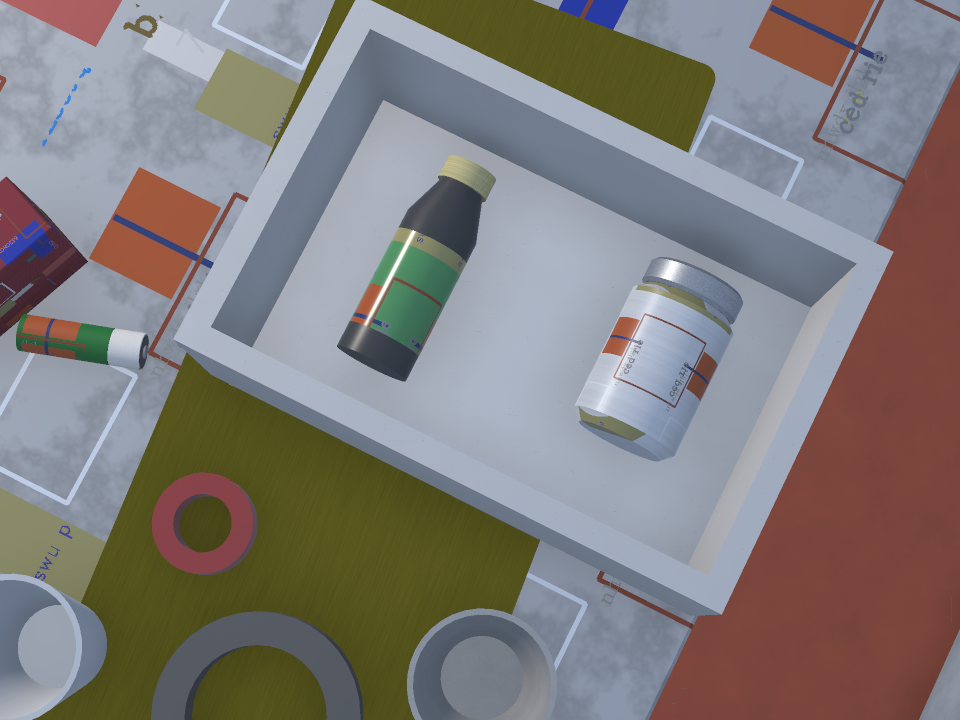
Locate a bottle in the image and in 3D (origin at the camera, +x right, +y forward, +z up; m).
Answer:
[418,271], at (-0.033, 0.909, 0.048)

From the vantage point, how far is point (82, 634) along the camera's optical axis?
0.825 meters

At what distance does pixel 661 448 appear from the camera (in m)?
0.888

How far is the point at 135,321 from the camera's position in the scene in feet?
3.123

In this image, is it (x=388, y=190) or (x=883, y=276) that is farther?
(x=883, y=276)

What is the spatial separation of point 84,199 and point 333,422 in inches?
9.19

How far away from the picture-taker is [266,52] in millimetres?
977

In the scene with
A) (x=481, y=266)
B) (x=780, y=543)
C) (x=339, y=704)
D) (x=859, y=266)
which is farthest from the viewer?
(x=780, y=543)

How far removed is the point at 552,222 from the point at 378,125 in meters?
0.115

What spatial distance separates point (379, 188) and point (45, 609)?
0.984 feet

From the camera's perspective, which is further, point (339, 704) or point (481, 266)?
point (481, 266)

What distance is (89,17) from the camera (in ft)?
3.215

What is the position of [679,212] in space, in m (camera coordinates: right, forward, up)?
(0.107, 0.897, 0.079)

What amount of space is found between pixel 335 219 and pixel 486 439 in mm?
153

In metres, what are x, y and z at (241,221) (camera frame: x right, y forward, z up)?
(-0.119, 0.837, 0.069)

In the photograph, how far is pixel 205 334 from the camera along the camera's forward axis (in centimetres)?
82.8

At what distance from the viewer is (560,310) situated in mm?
949

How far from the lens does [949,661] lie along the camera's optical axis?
178.8cm
